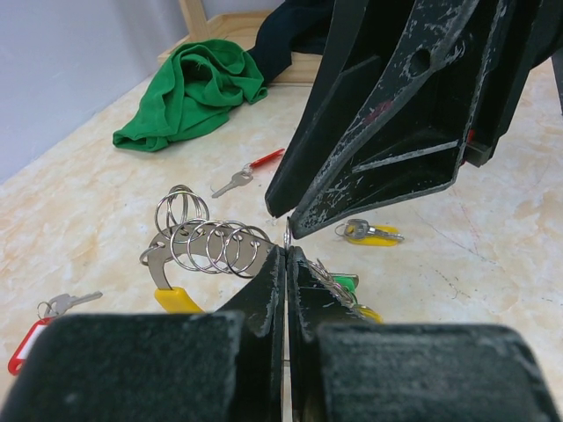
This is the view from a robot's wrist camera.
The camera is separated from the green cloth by 47.7 cm.
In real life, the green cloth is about 24.7 cm long.
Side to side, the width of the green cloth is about 10.5 cm.
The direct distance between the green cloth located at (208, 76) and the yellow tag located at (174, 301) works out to 38.1 cm.
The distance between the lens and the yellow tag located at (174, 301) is 18.1 cm.
